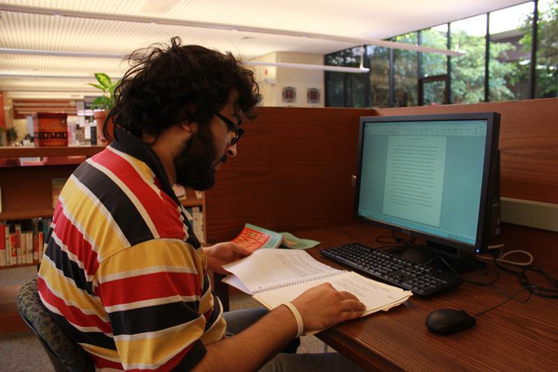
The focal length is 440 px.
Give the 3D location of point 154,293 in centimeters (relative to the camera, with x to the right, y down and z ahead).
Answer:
(-19, 17, 68)

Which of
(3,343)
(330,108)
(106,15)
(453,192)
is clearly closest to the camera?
(453,192)

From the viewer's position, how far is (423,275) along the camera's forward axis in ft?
3.48

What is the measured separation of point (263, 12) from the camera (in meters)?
7.14

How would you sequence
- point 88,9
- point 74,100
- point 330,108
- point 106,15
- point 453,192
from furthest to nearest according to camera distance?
point 74,100 → point 88,9 → point 106,15 → point 330,108 → point 453,192

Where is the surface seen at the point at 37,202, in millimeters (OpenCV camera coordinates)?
(-1623, 112, 2932)

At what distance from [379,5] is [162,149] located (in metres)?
6.79

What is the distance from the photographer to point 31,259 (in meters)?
2.90

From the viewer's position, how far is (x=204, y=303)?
0.88 metres

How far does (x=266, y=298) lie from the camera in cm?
100

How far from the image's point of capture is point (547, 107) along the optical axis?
1188 millimetres

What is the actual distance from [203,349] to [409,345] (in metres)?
0.37

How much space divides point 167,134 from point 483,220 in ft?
2.51

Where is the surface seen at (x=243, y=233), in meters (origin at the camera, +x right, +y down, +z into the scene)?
(-0.12, 0.16, 1.49)

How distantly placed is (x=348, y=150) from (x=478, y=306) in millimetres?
859

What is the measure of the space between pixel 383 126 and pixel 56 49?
10.6m

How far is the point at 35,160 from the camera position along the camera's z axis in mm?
2961

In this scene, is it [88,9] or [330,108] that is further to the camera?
[88,9]

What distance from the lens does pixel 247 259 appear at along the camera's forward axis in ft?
4.12

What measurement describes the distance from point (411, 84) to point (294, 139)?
26.5ft

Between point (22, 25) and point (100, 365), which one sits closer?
point (100, 365)

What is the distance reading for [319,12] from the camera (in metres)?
7.32
